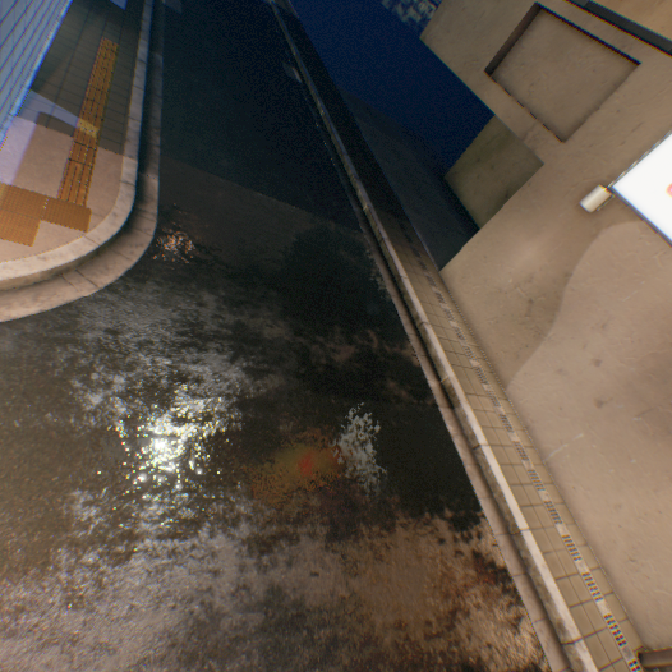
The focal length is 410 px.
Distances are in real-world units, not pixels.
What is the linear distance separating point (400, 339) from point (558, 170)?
15.7ft

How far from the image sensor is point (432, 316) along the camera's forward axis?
902 cm

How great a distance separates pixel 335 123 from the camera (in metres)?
14.2

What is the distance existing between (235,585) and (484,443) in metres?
4.81

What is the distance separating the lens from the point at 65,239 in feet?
16.3

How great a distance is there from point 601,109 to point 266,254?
7026 millimetres

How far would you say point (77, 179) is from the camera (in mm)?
5713

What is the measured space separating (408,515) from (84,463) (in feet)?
12.8

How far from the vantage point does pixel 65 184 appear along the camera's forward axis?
553 centimetres

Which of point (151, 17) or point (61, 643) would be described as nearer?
point (61, 643)

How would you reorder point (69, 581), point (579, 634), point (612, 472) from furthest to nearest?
point (612, 472)
point (579, 634)
point (69, 581)

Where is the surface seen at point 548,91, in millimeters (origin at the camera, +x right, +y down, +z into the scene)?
(4781, -5509, 9359)

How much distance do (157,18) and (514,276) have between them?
12.4 m

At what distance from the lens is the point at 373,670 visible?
403cm

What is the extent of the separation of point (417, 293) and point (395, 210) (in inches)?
149

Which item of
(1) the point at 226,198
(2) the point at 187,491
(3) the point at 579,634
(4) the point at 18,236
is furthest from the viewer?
(1) the point at 226,198

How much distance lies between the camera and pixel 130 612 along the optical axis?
10.8ft

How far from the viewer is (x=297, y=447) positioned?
17.0 feet

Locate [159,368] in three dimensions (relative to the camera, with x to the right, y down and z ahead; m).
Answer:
(-2.10, 0.39, 4.80)

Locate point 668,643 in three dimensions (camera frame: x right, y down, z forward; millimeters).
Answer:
(4715, 4361, 5882)

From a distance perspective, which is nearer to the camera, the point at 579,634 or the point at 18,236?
the point at 18,236

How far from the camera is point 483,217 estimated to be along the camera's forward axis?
15527mm

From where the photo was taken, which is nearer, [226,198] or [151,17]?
[226,198]
